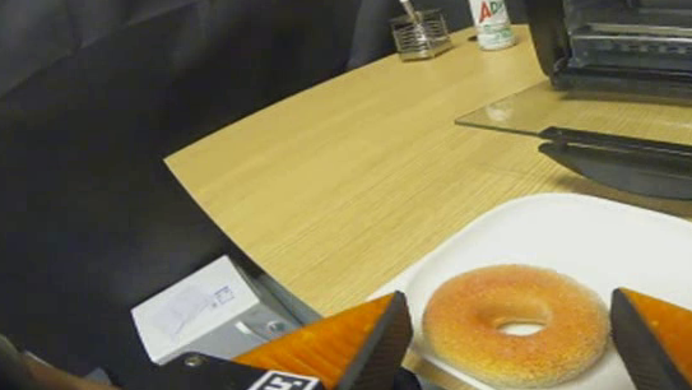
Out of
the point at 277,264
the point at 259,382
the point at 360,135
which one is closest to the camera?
the point at 259,382

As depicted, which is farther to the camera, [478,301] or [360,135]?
[360,135]

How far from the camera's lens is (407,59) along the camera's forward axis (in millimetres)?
835

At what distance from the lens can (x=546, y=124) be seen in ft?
1.125

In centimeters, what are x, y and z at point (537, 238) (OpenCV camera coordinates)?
(11.0, 3.2, 22.2)

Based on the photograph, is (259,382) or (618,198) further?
(618,198)

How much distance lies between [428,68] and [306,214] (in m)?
0.495

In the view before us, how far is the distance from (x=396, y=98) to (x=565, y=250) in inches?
17.79

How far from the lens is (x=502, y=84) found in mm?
505

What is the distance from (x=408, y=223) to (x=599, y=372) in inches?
7.51

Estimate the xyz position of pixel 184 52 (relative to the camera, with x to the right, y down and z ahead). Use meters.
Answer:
(-0.452, -0.377, 0.940)

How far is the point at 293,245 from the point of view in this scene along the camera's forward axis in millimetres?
334

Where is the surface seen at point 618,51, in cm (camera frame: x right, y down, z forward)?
(27.3, -17.1, 32.9)

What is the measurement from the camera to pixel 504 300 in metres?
0.160

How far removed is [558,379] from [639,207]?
0.514ft

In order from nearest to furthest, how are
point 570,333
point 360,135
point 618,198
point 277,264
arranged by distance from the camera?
point 570,333
point 618,198
point 277,264
point 360,135

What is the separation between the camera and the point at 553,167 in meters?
0.289

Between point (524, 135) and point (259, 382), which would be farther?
point (524, 135)

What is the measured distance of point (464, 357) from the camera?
0.469ft

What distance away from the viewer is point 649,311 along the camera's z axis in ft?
0.326

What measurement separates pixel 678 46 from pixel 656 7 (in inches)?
8.39

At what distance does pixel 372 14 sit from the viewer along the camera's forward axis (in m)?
1.171

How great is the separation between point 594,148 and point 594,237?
0.207 feet
